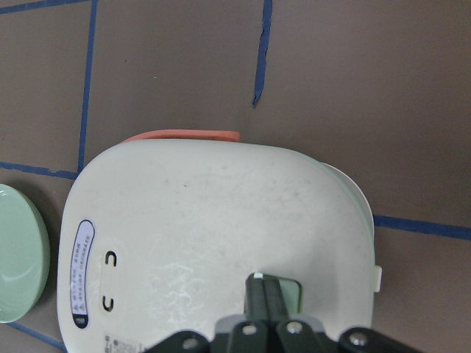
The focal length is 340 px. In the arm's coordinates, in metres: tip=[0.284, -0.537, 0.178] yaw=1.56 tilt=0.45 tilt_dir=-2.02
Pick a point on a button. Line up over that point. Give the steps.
Button: at (291, 290)
Where the gripper would land: (327, 248)
Gap right in the image ≈ 0.015 m (as if seen from straight overhead; perspective puts the point's pixel left of the landing spot)
Gap up in the image ≈ 0.006 m (as if seen from straight overhead; perspective puts the point's pixel below the landing spot)
Image right, in the arm's axes = (cos(yaw), sin(yaw)) = (cos(1.56), sin(1.56)) = (0.011, 1.000)
Image up, in the arm's axes = (-sin(yaw), cos(yaw)) = (-1.000, 0.011)
Move = gap right × image right + gap up × image up = 0.015 × (0.011, 1.000) + 0.006 × (-1.000, 0.011) = (-0.006, 0.015) m
Target = tip + move = (0.284, -0.537) + (-0.006, 0.015) = (0.278, -0.522) m
Length of the move = √((-0.006)² + 0.015²) = 0.016 m
Lined up before the move (within 0.02 m)? 0.016 < 0.02, so yes
